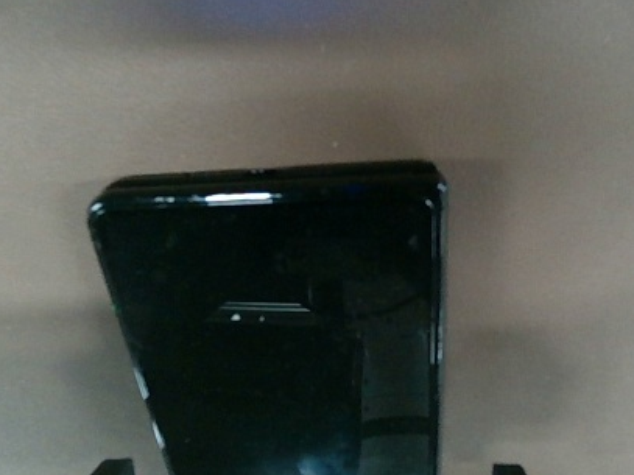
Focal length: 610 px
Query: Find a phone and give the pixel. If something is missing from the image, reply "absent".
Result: x=285, y=397
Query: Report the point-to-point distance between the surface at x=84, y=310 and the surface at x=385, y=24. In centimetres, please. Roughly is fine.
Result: 9
